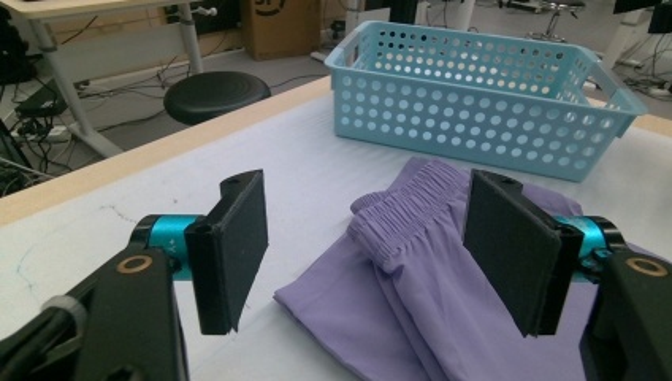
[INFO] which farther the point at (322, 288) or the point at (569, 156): The point at (569, 156).
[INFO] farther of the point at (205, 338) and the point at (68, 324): The point at (205, 338).
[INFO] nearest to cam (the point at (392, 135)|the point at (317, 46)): The point at (392, 135).
